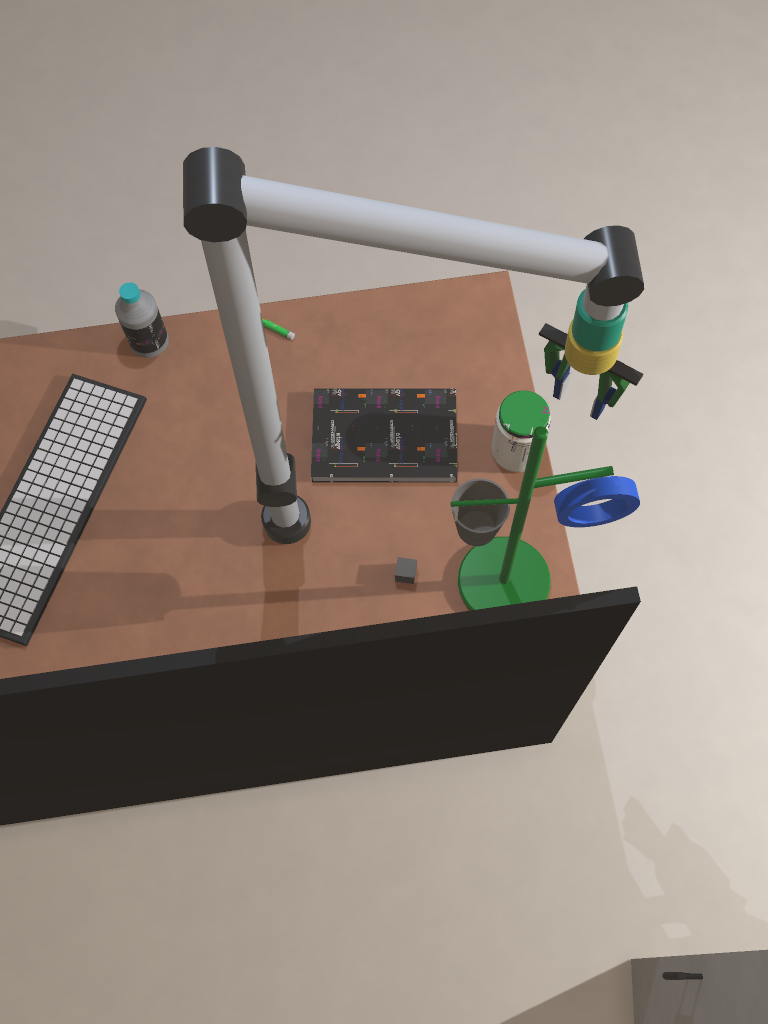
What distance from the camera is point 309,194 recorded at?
1.028 m

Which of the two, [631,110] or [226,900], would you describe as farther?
[631,110]

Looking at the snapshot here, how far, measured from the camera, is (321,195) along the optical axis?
103.3cm

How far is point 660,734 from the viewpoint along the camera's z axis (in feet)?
7.329

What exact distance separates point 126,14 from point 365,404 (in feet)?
5.711

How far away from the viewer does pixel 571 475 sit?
1358mm

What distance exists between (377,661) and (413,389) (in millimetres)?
520

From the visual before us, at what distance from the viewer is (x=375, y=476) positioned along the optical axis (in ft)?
5.749

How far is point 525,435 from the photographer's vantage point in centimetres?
165.4

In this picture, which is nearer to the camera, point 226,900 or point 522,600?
point 522,600

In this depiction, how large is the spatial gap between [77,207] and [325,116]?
649 millimetres

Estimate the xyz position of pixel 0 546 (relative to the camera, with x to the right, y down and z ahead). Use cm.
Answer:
(-58.2, 5.2, 172.6)

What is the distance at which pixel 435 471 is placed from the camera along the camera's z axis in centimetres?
175.4

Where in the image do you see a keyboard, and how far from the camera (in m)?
[58,496], 1.753 m

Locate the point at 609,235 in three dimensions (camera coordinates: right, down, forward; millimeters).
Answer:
(229, -280, 1152)

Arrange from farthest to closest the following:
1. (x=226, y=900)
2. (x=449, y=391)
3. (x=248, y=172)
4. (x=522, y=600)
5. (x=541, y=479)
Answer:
1. (x=248, y=172)
2. (x=226, y=900)
3. (x=449, y=391)
4. (x=522, y=600)
5. (x=541, y=479)

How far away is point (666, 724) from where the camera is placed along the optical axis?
2.241m

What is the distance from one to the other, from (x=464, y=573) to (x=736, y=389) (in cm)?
111.4
